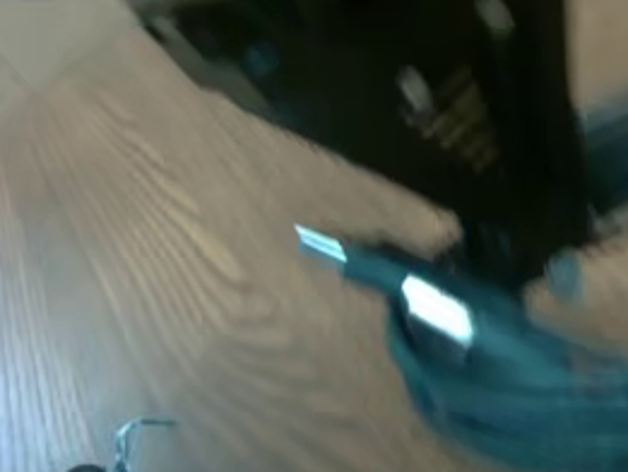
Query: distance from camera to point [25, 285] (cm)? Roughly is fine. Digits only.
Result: 61
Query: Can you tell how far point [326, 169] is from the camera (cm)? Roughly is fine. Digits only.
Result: 52
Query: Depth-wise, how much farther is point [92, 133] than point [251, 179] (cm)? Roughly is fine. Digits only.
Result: 17
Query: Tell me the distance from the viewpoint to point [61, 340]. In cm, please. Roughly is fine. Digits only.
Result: 54
